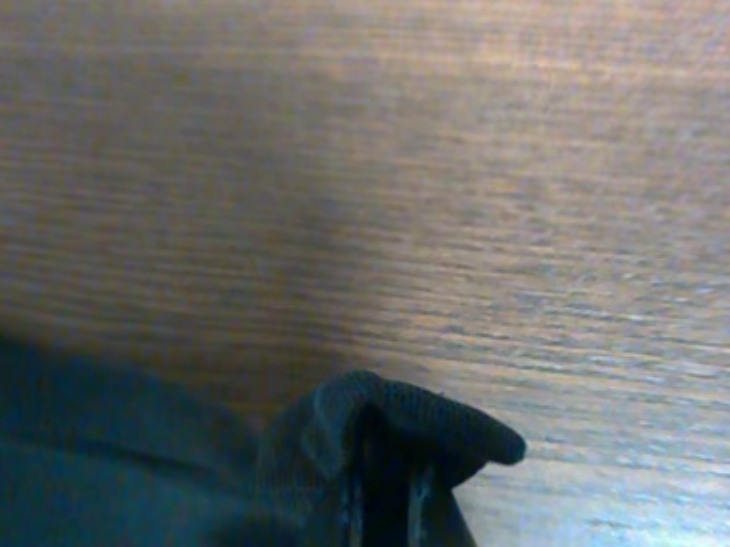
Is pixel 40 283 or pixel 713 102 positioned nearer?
pixel 713 102

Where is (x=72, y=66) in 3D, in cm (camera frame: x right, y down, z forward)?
(-7.8, -5.5, 16.4)

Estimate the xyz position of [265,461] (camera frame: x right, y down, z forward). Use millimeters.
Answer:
(-25, 47, 154)

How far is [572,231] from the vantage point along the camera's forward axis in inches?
5.72

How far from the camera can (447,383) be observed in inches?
5.84

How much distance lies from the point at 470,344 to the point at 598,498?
1.84 inches

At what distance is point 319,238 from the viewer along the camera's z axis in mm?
153

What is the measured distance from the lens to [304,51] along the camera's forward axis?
155mm

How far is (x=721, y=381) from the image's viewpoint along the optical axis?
5.50 inches

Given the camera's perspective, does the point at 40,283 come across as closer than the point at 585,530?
No

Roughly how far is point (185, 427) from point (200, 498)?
1.9 cm

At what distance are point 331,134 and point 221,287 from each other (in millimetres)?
48

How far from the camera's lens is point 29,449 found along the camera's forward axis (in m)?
0.164

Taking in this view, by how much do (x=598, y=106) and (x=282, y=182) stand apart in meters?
0.079

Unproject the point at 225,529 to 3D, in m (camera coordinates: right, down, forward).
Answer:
(-0.036, 0.066, 0.158)

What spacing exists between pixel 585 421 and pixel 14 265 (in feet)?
0.502

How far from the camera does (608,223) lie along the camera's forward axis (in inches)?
5.68

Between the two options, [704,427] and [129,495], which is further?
[129,495]

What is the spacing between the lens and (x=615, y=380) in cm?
14.3

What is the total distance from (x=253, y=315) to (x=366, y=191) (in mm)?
42

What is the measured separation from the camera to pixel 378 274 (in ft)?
0.496
